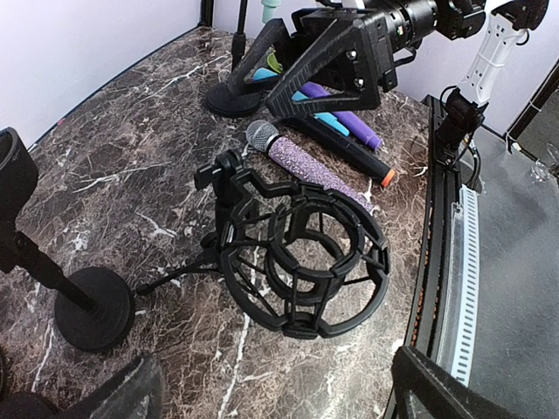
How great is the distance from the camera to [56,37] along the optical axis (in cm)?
39.8

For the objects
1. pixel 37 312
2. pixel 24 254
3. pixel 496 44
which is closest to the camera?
pixel 24 254

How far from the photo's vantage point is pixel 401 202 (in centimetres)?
48.6

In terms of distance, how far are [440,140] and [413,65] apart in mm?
270

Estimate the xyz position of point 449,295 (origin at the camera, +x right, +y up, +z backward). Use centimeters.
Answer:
(27.3, -13.1, -39.4)

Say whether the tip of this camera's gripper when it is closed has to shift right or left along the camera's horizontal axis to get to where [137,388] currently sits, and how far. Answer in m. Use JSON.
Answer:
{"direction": "left", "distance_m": 0.044}

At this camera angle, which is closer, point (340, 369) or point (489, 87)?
point (340, 369)

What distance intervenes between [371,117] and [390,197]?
0.736 ft

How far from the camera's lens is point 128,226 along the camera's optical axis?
1.265 ft

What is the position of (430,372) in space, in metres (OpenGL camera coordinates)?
(0.045, -0.046, -0.069)

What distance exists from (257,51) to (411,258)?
0.37 meters

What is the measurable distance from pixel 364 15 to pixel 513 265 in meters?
0.55

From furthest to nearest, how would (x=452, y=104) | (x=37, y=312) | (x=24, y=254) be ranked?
1. (x=452, y=104)
2. (x=37, y=312)
3. (x=24, y=254)

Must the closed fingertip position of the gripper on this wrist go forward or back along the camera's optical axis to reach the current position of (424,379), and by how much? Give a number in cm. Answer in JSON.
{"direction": "back", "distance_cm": 2.4}

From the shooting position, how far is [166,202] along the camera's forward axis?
41.8cm

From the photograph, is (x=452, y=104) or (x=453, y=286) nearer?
(x=453, y=286)

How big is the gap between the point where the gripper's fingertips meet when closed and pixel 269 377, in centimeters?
25.5

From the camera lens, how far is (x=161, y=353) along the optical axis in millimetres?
302

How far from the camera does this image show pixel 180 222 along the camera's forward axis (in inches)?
15.85

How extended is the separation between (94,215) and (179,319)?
0.657 ft

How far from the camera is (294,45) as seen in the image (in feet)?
0.78

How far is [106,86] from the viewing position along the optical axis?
0.56m

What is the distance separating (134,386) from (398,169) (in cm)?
55.6

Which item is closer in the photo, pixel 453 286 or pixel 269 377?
pixel 269 377

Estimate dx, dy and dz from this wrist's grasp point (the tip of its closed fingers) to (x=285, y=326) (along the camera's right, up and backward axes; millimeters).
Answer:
(4, -7, -58)

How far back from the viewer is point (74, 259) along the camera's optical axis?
34.3 centimetres

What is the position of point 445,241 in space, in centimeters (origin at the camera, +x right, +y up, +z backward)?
(29.6, -5.2, -45.2)
